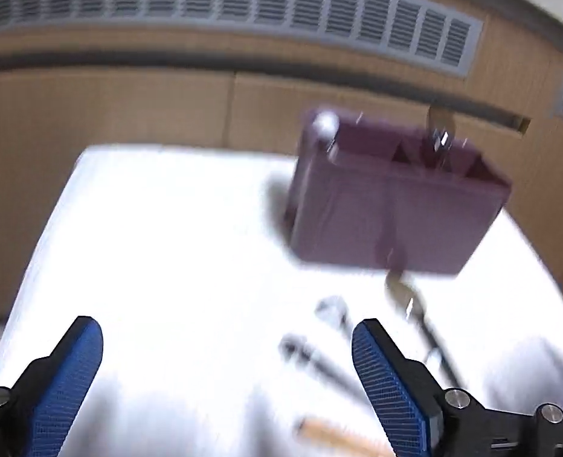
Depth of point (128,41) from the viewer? 32.8cm.
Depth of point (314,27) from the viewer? 34.9cm.
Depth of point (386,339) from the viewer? 10.3cm.
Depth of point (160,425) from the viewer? 18.4cm.
